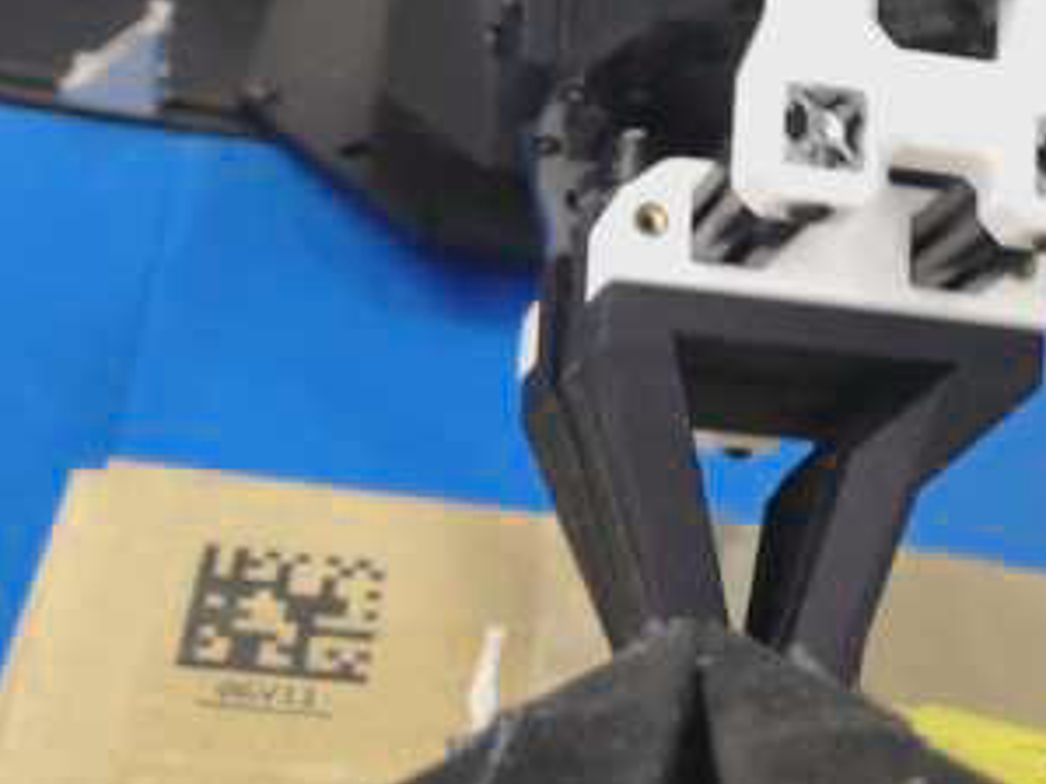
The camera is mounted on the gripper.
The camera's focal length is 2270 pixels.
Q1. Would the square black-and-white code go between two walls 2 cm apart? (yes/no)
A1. no

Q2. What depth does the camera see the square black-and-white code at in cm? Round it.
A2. 37 cm

